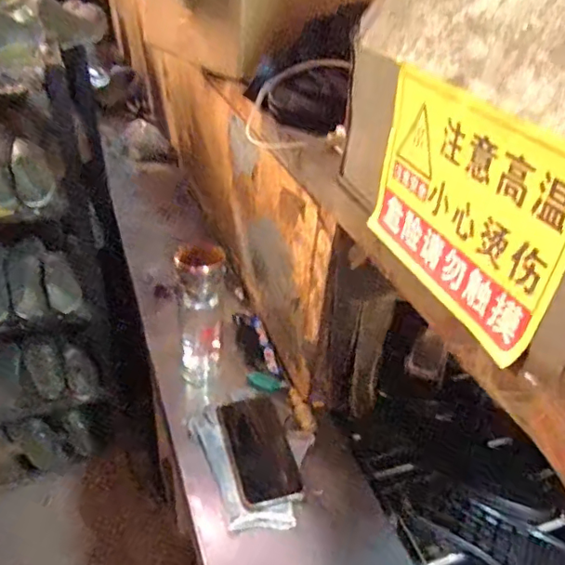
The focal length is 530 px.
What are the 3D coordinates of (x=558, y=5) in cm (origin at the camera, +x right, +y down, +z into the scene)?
(16.4, -16.5, 31.7)

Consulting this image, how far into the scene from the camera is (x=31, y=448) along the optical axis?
120.8cm

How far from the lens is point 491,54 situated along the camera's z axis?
349 mm

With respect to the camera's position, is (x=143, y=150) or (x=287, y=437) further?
(x=143, y=150)

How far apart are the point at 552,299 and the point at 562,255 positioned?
0.029 metres

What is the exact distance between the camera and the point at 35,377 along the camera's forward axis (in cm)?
111.8

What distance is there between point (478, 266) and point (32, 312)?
0.907 metres

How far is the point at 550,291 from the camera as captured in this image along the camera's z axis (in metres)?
0.323

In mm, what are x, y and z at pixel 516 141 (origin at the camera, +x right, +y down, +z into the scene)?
(144, -87, 329)

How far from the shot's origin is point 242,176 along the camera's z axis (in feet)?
2.859

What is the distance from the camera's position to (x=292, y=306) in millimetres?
753

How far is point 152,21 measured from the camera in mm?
919

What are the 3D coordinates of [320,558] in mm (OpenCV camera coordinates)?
(41, 304, 587)

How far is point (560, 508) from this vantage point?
66.6cm

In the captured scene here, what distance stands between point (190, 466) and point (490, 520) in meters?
0.382

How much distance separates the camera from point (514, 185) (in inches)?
13.28

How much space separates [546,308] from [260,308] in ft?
1.915

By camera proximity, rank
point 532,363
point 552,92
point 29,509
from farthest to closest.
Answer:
point 29,509 > point 532,363 > point 552,92

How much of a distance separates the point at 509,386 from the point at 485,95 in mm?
192

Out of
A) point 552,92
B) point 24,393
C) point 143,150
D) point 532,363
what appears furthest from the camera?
point 143,150

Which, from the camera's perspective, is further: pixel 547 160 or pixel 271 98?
pixel 271 98

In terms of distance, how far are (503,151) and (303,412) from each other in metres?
0.492

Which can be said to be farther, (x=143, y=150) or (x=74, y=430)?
(x=143, y=150)
